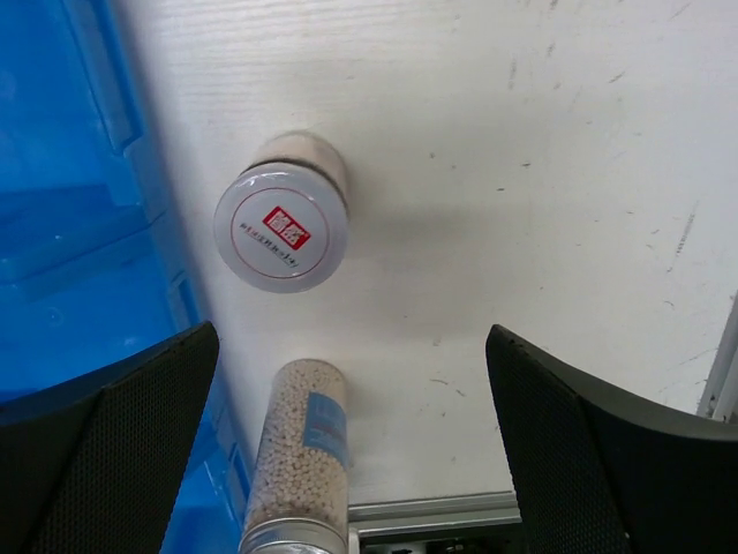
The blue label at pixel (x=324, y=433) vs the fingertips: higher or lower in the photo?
Lower
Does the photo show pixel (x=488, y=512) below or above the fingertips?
Below
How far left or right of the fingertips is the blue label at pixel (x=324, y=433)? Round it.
Left 2 centimeters
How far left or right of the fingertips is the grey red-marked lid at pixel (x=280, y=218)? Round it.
Left 3 centimeters
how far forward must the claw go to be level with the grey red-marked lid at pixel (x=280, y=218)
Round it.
Roughly 7 centimeters
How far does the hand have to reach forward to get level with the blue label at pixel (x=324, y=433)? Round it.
Roughly 3 centimeters
